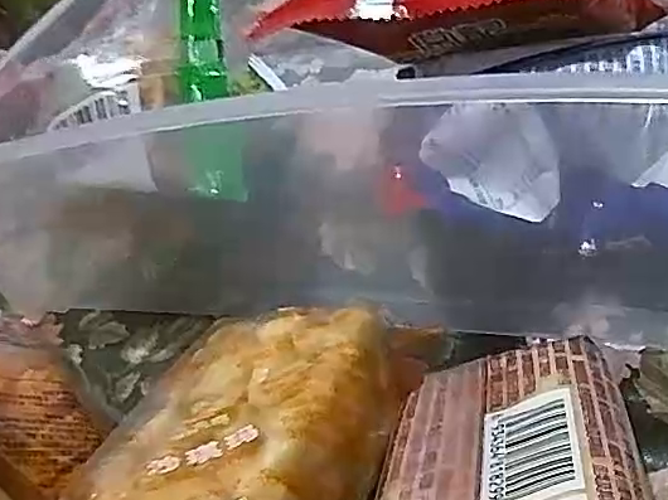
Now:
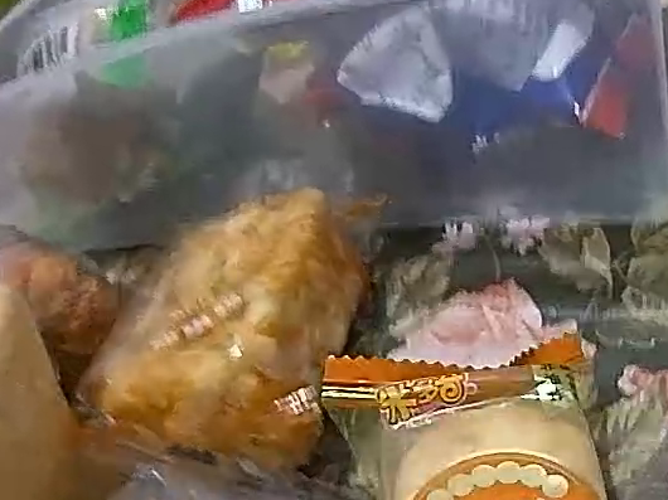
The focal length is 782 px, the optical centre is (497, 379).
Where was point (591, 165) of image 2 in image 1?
out of view
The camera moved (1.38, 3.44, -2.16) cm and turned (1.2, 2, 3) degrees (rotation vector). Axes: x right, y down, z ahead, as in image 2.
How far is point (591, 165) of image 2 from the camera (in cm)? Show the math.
Match in image 1: out of view, so can't triangulate
Depth ≈ 17.6 cm
